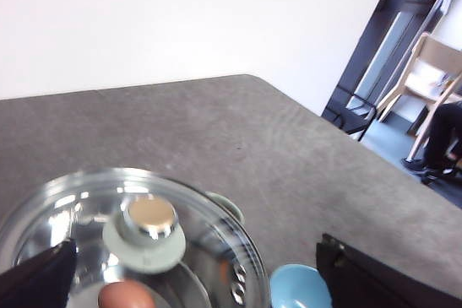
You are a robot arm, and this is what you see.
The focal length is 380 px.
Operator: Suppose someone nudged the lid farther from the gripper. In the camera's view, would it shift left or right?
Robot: Left.
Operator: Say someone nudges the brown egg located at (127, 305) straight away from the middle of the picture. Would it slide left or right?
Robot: Left.
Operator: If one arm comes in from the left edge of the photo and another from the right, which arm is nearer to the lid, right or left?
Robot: Left.
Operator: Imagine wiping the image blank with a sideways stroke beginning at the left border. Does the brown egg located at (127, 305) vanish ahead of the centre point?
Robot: Yes.
